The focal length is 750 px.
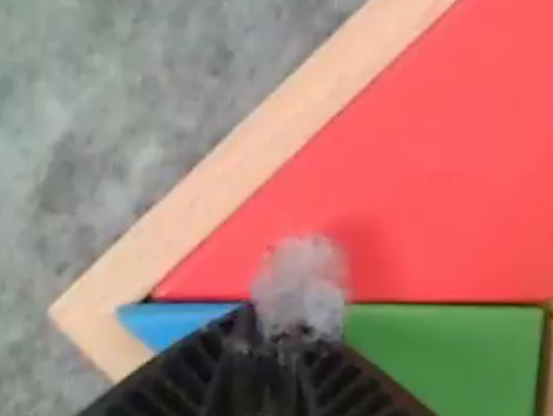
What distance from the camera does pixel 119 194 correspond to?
128 millimetres

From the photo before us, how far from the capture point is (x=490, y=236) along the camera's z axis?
0.127 meters

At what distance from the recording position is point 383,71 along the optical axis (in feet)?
0.400

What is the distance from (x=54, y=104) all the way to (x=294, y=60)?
0.040 metres

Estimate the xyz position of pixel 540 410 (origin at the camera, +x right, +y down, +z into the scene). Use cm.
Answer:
(4.8, 3.7, 13.5)

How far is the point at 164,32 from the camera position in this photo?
0.409 feet

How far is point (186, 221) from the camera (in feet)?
0.407

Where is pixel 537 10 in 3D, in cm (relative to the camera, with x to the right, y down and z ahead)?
(4.2, -3.2, 12.1)

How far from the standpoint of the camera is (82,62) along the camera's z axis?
0.411ft

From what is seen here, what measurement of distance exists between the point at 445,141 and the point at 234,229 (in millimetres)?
38

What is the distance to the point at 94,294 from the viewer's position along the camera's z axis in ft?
0.414

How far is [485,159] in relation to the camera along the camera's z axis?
0.409ft

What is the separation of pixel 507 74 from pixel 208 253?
5.8 cm
